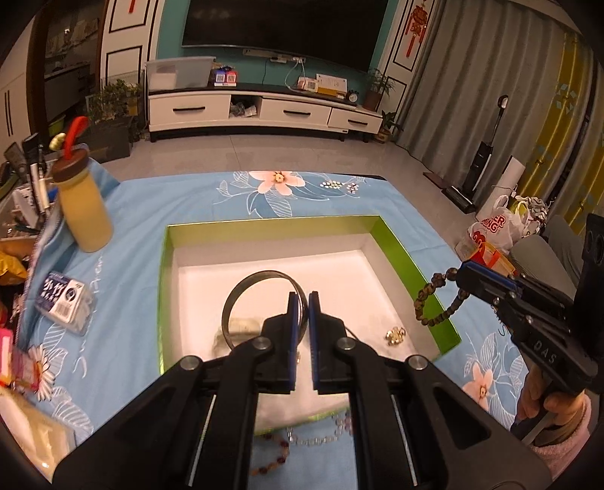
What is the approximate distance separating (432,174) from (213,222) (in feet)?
7.814

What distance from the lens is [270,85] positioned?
1608 millimetres

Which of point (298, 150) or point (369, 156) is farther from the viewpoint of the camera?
point (369, 156)

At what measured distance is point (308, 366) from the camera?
21.7 cm

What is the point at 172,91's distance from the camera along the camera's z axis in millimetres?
1150

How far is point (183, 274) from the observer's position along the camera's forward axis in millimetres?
259

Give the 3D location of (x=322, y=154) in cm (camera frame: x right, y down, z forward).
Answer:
(16.4, -65.9, 172.5)

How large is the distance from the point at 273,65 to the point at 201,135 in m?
0.852

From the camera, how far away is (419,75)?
1.888 meters

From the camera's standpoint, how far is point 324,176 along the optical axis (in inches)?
20.11

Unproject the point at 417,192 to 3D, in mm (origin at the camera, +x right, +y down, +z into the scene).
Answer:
(931, -379, 1677)

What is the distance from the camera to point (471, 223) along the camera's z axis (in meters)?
1.558

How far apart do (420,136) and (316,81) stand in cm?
130.8

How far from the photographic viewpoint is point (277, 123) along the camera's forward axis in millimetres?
1682

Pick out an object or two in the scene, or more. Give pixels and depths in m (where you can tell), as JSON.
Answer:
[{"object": "dark bead bracelet", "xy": [424, 294]}, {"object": "dark bangle", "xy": [241, 290]}, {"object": "tissue pack", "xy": [64, 301]}, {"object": "brown lid", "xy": [70, 166]}, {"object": "white floor", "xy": [264, 263], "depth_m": 0.302}]

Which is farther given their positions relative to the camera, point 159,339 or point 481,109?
point 481,109

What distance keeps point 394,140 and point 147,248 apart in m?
2.910

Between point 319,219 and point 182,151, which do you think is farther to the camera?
point 182,151
